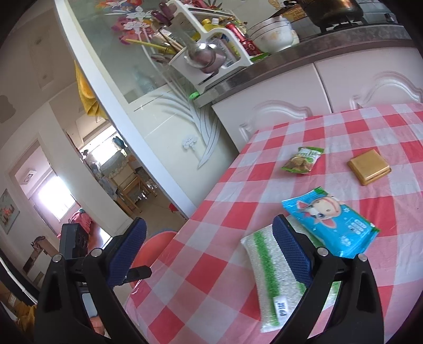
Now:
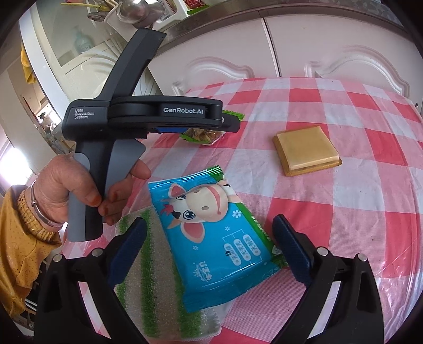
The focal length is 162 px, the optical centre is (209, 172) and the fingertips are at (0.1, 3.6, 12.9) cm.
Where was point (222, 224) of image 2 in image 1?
[342, 216]
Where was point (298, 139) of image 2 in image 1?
[364, 160]
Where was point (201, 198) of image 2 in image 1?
[323, 205]
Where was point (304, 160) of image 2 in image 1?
[371, 173]
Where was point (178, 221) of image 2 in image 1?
[317, 219]
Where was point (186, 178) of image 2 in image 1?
[302, 196]
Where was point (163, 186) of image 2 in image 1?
[291, 203]
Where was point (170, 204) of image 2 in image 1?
[306, 211]
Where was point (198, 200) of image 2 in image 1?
[322, 207]
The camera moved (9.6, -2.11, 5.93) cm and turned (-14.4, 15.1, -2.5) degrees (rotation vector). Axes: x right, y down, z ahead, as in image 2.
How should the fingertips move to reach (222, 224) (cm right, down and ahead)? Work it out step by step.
In image 1: (342, 216)
Lens distortion: too large to triangulate
Depth by eye ≈ 11.2 cm
Right of the camera = (x - centre x) × depth / focal length = (222 - 209) × 11.2 / 162 = 0.9 cm
Down from the camera = (y - centre y) × depth / focal length = (224 - 172) × 11.2 / 162 = 3.6 cm
Offset = (right, down, depth) - fingertips = (0.9, 3.6, 11.2) - (0.1, 3.6, 12.9) = (0.8, 0.0, -1.7) cm
Between the fingers? yes
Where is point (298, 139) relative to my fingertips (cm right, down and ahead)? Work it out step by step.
In image 1: (364, 160)
Lens distortion: too large to triangulate
Depth by eye ≈ 15.0 cm
Right of the camera ≈ 9.4 cm
Down from the camera ≈ -3.5 cm
Offset = (right, down, depth) - fingertips = (9.4, -3.5, 15.0) - (0.1, 3.6, 12.9) = (9.3, -7.1, 2.1) cm
Between the fingers? no
